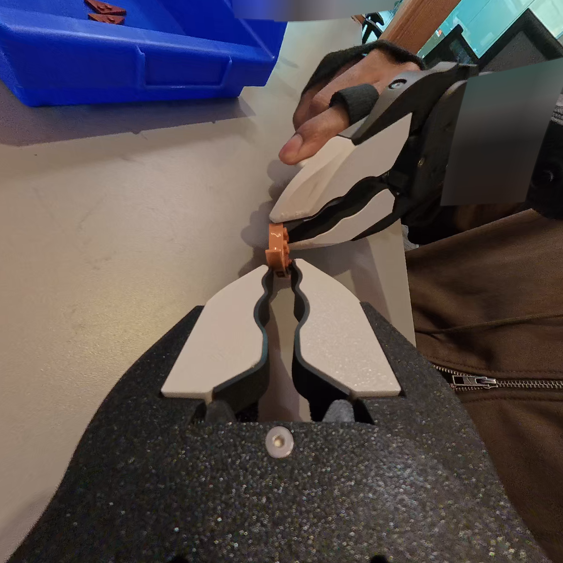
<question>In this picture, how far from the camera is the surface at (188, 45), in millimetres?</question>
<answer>160 mm.</answer>
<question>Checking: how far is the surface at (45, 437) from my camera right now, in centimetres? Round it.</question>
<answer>9 cm.</answer>
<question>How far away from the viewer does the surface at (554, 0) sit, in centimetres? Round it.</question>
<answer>257 cm.</answer>
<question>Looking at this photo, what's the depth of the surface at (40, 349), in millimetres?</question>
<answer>104 mm.</answer>
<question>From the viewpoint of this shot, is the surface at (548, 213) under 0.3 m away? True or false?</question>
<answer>True.</answer>
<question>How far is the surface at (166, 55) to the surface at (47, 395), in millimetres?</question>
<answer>202 mm.</answer>
